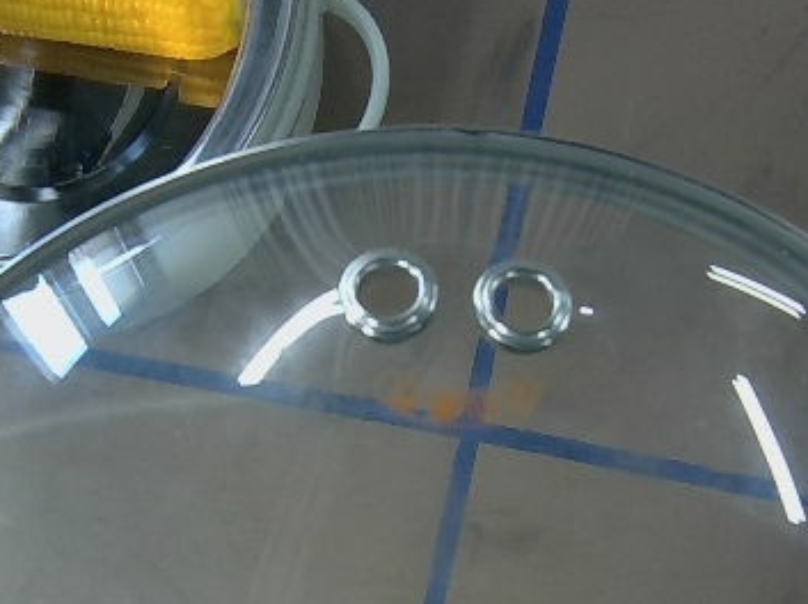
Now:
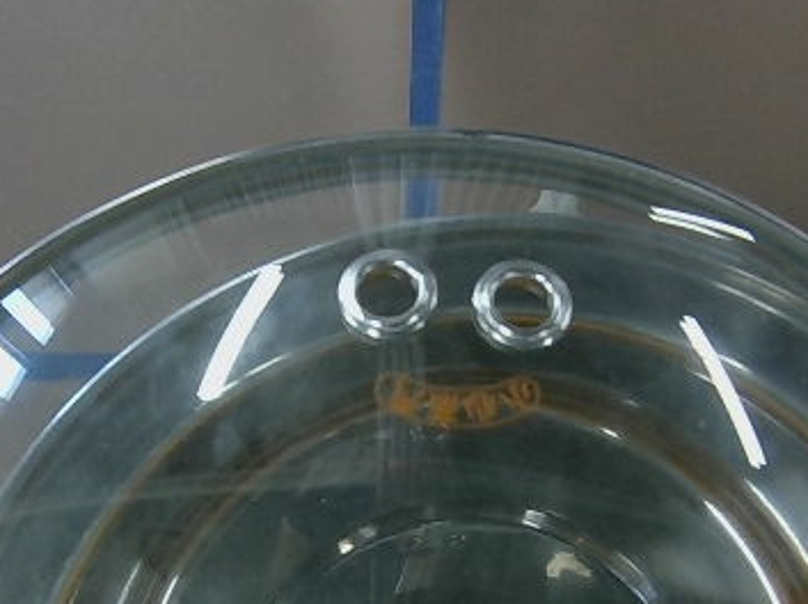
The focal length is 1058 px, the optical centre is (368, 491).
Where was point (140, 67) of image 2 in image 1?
out of view
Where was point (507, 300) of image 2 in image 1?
moved
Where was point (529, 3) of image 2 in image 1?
out of view
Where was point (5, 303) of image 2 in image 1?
moved
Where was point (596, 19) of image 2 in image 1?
out of view
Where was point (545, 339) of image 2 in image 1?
moved
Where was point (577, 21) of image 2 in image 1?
out of view
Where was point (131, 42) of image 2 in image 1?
out of view
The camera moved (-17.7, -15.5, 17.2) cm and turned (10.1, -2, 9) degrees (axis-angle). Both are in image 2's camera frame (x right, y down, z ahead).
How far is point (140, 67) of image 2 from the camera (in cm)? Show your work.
In image 1: out of view, so can't triangulate
Estimated depth ≈ 36.3 cm
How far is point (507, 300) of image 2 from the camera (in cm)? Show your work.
In image 1: it moved, so can't triangulate
Estimated depth ≈ 20.2 cm
